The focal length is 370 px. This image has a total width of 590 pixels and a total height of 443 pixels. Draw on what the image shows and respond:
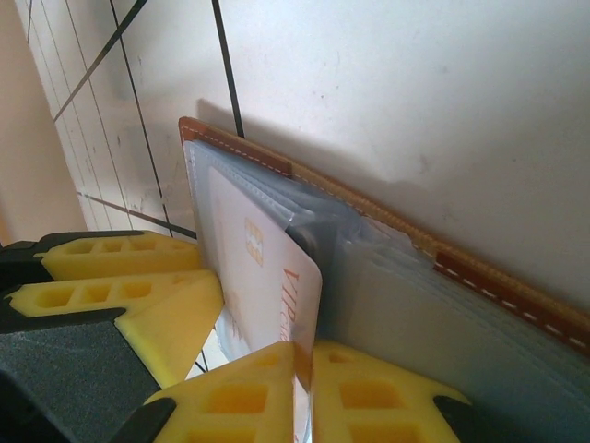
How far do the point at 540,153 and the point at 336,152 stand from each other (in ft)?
0.135

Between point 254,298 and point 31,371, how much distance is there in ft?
0.214

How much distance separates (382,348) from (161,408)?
44mm

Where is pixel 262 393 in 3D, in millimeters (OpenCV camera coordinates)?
(-6, 32, 69)

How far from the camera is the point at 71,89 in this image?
1.062 feet

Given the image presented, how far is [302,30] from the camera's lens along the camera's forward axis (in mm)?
80

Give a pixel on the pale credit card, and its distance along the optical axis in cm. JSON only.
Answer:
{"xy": [263, 268], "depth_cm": 9.7}

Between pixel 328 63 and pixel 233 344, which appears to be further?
pixel 233 344

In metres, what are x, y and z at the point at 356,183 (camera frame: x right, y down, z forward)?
(0.014, -0.009, 0.080)

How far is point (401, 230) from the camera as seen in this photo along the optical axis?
7.1cm

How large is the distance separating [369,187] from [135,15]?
0.139 m

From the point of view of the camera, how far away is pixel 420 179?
67mm

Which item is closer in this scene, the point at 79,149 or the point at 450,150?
the point at 450,150

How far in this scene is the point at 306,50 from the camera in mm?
80

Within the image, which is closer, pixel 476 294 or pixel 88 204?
pixel 476 294

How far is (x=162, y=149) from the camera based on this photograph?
17.5 centimetres

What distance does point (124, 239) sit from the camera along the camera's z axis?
0.152 m

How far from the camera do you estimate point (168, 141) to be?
0.547ft
